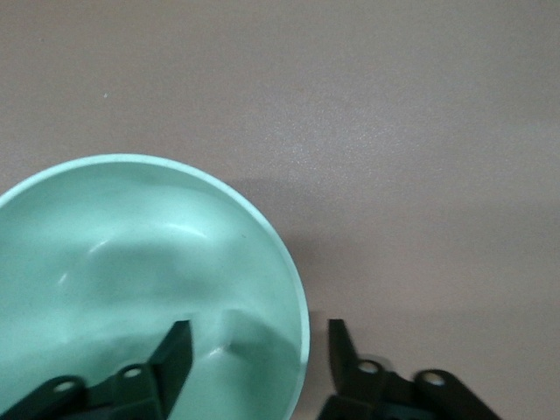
### Which sits in front relative to the camera, the spot at pixel (39, 296) or the spot at pixel (227, 14)?
The spot at pixel (39, 296).

### Please determine how far apart the spot at pixel (243, 307) and the green bowl near (132, 263) are. I need it in centimetres.
Roughly 5.7 cm.

### I'd like the distance from the camera to the green bowl near (132, 263). I need it in centimetres.
Roughly 16.0 cm.

### distance camera the spot at pixel (160, 339)
I need it in centimetres.
Roughly 16.2 cm.

### Need depth of the spot at pixel (243, 307) from the camera. I need it in centimetres.
Roughly 16.1 cm.

